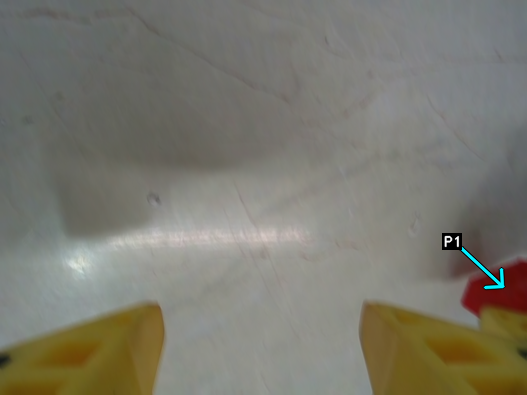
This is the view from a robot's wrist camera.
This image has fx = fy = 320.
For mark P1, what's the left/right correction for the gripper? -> Right 140 millimetres.
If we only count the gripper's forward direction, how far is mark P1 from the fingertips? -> 75 millimetres.
